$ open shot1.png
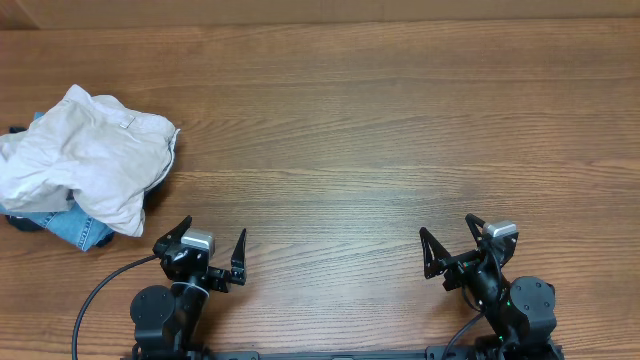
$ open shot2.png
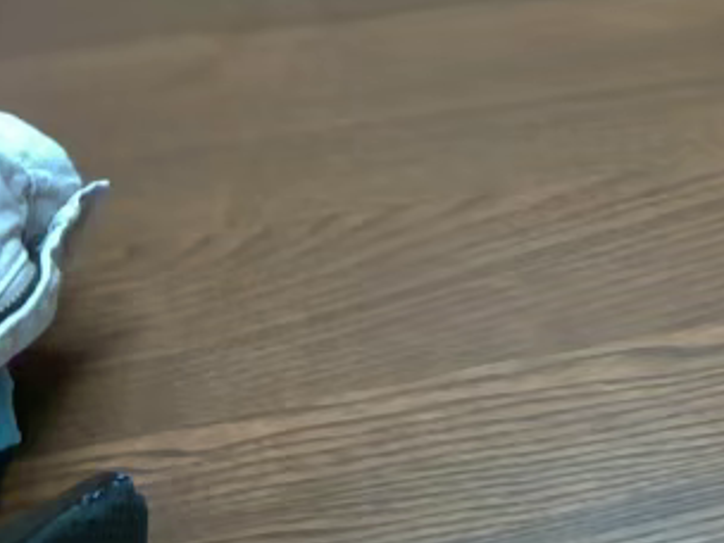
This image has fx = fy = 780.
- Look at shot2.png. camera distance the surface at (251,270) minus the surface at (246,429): 71 mm.
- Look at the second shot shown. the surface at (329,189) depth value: 426 mm.
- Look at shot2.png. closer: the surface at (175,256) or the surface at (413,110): The surface at (175,256).
